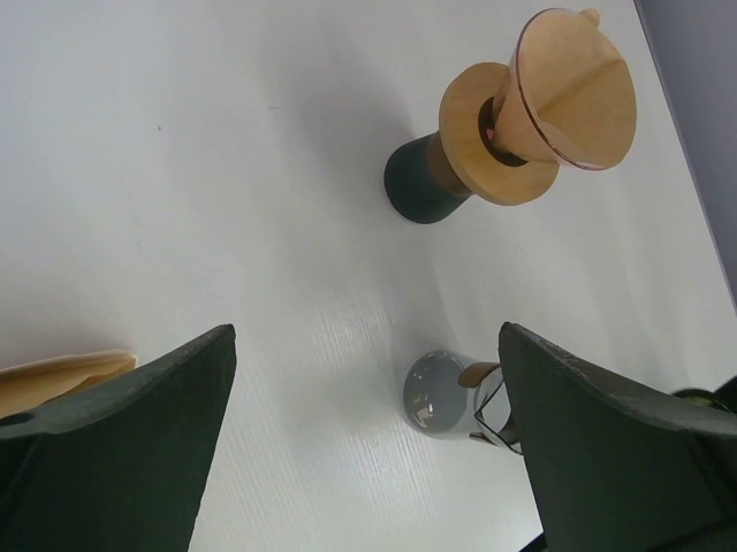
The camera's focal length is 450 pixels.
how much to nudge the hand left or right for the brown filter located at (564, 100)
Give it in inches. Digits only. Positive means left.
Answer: -6.0
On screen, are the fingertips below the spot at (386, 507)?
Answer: no
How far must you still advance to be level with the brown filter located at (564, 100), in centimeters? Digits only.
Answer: 24.6
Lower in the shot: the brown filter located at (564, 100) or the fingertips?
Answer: the fingertips
